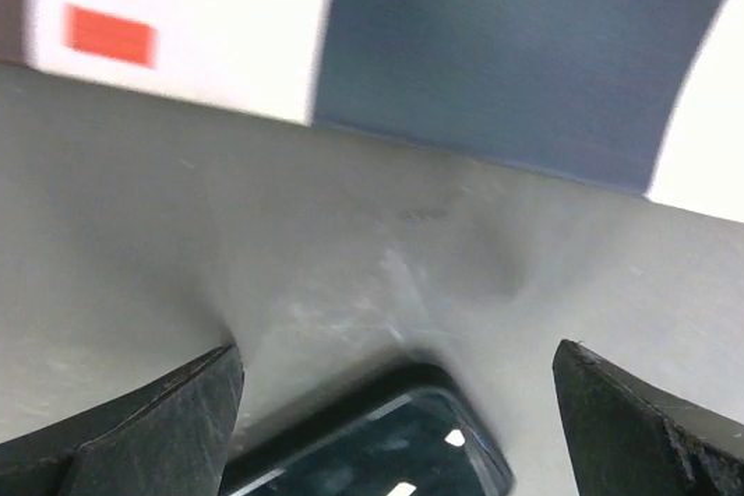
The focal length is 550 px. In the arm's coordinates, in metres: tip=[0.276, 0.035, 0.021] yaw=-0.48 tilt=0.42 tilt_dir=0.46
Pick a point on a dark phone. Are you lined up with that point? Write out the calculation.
Dark phone: at (388, 468)
Where the gripper would land: (385, 336)
Gap right in the image ≈ -0.002 m
Gap up in the image ≈ -0.046 m
Image right, in the arm's axes = (cos(yaw), sin(yaw)) = (cos(-0.48), sin(-0.48)) = (0.887, -0.462)
Image up, in the arm's axes = (-sin(yaw), cos(yaw)) = (0.462, 0.887)
Move = gap right × image right + gap up × image up = -0.002 × (0.887, -0.462) + (-0.046) × (0.462, 0.887) = (-0.023, -0.040) m
Goal = tip + move = (0.276, 0.035) + (-0.023, -0.040) = (0.253, -0.005) m
Distance to move = √((-0.023)² + (-0.040)²) = 0.046 m
Lined up (within 0.02 m)? 0.046 ≥ 0.02, so no
